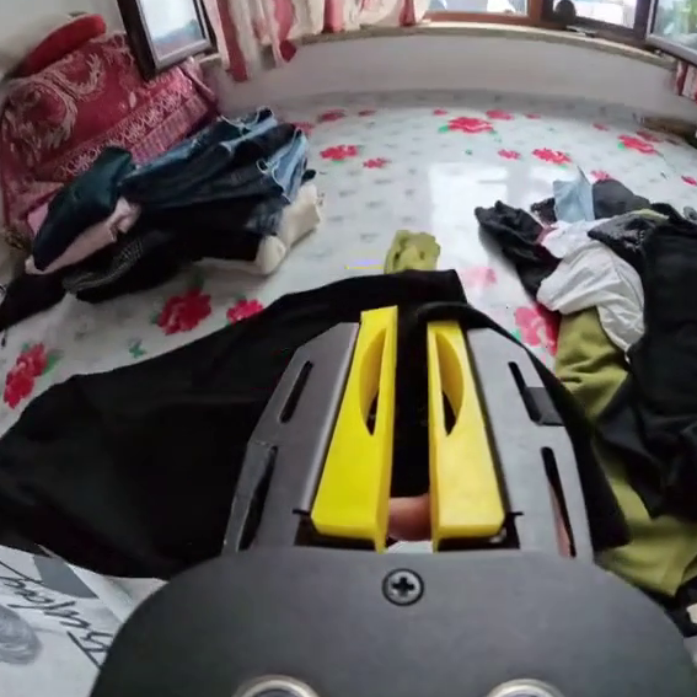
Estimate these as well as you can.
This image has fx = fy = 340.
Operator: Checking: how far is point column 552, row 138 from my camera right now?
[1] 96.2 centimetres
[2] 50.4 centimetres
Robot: 1
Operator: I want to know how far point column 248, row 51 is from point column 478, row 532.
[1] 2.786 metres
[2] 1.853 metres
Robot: 2
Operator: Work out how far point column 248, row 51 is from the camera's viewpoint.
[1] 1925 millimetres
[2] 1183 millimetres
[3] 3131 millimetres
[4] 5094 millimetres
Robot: 2
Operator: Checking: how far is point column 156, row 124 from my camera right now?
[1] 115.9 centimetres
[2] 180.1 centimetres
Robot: 1
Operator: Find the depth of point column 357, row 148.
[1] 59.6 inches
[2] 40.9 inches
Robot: 2
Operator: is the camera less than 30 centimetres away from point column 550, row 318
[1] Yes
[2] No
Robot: 2
